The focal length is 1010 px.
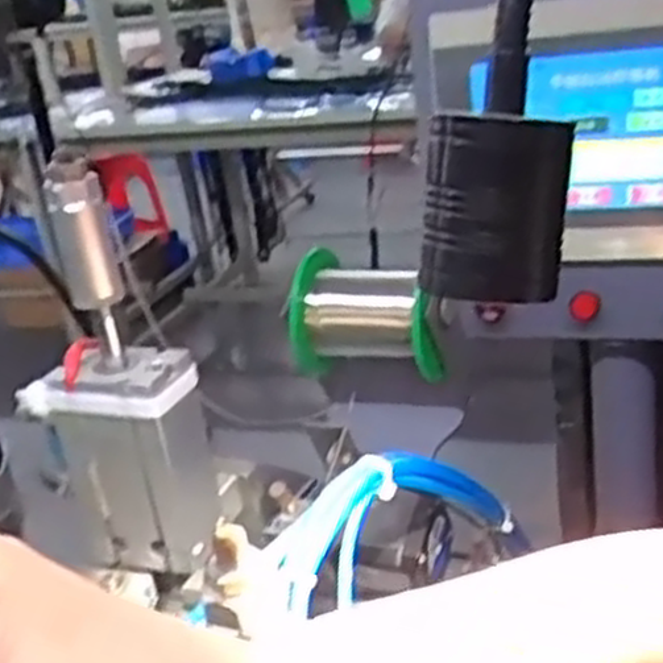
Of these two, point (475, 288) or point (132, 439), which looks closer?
point (475, 288)

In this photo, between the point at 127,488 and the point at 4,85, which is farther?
the point at 4,85

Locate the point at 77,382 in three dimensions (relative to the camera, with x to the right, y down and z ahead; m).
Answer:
(-0.101, 0.021, 0.404)

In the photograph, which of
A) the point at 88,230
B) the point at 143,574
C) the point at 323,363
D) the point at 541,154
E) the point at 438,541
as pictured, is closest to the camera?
the point at 541,154

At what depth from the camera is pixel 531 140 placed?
0.27 m

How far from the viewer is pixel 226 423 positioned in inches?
105.54

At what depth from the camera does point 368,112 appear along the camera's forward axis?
247.6cm

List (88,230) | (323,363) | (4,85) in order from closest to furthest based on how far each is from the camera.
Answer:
(88,230), (323,363), (4,85)

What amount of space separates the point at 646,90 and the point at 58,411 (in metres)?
0.37

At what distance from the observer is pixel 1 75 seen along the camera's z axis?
8.593 ft

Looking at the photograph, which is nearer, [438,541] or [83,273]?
[83,273]

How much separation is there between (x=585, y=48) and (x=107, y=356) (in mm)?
330

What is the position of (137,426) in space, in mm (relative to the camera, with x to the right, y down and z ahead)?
(-76, 38, 401)

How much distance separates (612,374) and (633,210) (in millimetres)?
118

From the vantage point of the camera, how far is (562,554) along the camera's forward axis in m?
0.33

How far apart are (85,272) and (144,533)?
0.11 m

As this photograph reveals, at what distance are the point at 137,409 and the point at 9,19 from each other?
2231 millimetres

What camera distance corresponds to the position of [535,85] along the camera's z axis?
59.1 cm

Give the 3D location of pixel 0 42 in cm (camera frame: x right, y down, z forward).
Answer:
(-78.3, -68.2, 246.9)

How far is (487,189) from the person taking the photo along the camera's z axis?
0.892ft

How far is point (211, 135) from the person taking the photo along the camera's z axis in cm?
268.0

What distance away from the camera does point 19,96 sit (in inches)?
106.36
